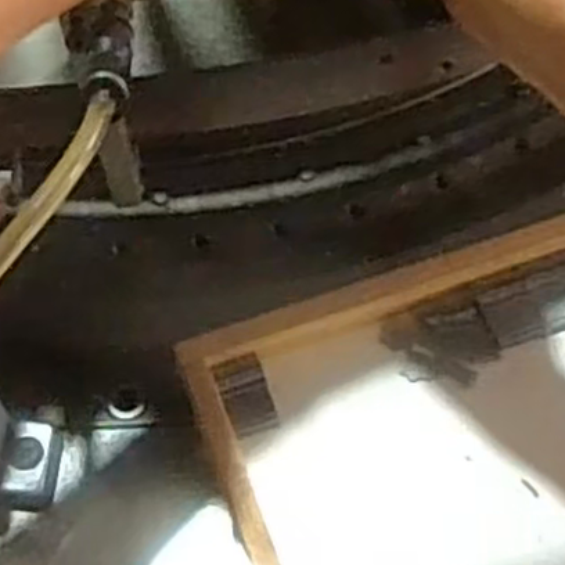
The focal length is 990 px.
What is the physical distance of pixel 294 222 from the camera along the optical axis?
0.532m

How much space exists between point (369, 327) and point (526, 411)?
0.085m

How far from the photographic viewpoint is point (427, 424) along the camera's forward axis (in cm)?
46.8

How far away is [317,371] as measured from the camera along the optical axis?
47.5 centimetres

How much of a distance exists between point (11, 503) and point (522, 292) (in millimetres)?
262

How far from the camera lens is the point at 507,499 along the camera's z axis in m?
0.446

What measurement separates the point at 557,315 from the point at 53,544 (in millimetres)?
303

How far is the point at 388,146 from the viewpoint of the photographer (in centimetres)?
54.1

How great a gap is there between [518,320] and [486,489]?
86 mm

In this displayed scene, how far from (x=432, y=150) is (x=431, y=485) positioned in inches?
7.24

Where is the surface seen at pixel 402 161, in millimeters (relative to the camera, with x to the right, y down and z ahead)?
(63, -63, 537)

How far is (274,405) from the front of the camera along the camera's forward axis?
0.465 metres

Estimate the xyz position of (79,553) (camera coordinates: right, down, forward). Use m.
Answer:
(-0.117, 0.156, 0.556)

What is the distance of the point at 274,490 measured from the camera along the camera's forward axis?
0.442 meters

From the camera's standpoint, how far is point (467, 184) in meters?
0.530

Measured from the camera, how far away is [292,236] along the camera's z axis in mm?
532

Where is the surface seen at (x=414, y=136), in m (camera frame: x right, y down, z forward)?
(0.070, -0.076, 0.543)

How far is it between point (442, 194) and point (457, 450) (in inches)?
5.61
